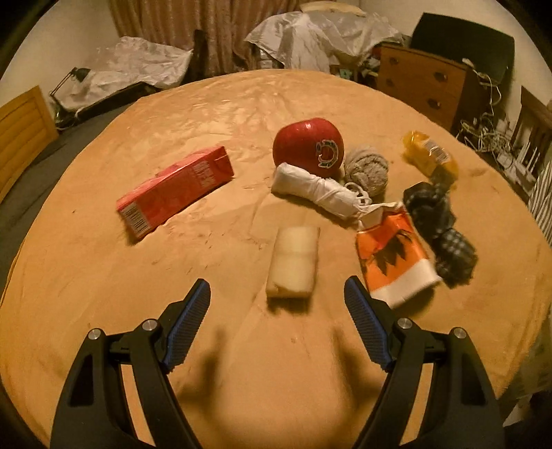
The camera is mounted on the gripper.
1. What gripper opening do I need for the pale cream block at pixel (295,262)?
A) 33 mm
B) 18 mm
A
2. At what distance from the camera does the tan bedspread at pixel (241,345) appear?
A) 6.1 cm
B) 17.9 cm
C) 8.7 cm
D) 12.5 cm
D
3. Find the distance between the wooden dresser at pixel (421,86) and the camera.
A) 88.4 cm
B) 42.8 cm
A
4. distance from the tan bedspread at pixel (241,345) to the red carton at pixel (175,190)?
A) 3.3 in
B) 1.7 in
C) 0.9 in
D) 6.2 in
D
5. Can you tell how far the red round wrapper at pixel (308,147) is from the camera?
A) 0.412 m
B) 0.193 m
B
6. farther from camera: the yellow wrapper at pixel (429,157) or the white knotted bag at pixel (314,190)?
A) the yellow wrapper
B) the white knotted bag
A
